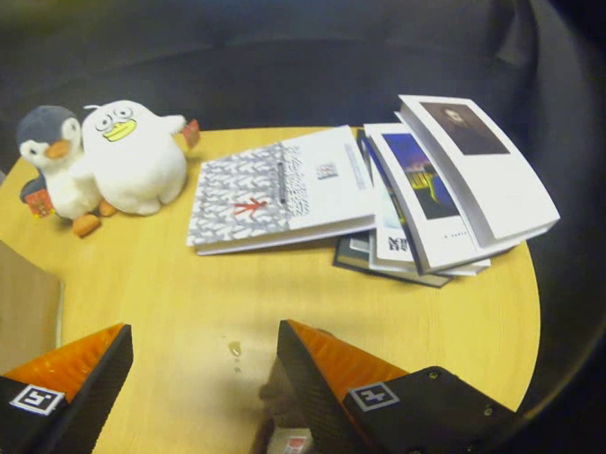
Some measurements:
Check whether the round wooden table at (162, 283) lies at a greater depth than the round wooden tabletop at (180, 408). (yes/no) yes
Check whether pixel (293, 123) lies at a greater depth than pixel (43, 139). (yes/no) yes
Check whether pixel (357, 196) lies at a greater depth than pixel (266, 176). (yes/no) no
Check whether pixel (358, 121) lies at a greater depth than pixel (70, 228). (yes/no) yes
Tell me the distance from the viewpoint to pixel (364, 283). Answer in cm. I'd estimate 39.3cm.
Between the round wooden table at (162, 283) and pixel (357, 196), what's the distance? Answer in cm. I'd say 29.3cm.
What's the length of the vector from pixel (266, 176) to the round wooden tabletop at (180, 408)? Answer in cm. Best guess: 37.7cm.
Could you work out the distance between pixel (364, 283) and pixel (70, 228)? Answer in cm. My estimate is 50.5cm.
